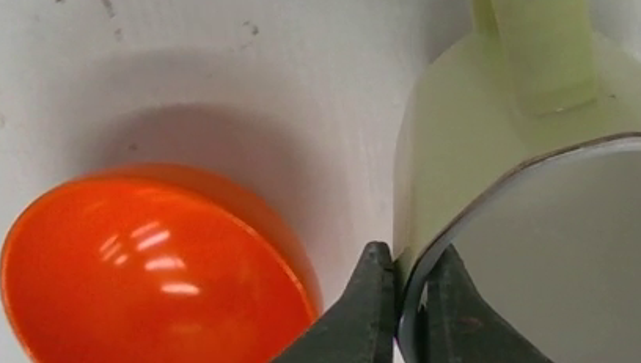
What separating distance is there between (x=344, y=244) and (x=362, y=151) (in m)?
0.042

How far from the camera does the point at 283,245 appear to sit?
0.223m

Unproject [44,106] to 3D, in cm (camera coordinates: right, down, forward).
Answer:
(-10.5, -2.9, 28.0)

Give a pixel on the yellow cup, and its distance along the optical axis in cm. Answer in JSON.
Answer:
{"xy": [604, 264], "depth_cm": 16.5}

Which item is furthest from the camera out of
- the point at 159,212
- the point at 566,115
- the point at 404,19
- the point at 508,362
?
the point at 159,212

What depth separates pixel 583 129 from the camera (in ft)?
0.374

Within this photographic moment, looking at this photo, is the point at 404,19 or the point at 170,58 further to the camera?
the point at 170,58

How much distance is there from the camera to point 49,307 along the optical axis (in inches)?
10.20

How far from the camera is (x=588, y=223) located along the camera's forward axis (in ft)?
0.545

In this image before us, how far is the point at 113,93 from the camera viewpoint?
10.61 inches

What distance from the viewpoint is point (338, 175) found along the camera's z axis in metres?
0.261

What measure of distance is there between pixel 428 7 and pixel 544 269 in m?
0.100

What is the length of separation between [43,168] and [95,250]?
60mm

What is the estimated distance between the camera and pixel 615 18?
20.8 cm

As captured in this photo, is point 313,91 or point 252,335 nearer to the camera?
point 313,91

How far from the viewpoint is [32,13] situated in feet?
0.862

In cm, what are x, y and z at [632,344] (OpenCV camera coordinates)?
(7.6, 4.0, 15.7)

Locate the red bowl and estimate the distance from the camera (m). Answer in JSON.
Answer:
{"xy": [154, 280], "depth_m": 0.272}

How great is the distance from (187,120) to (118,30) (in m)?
0.040
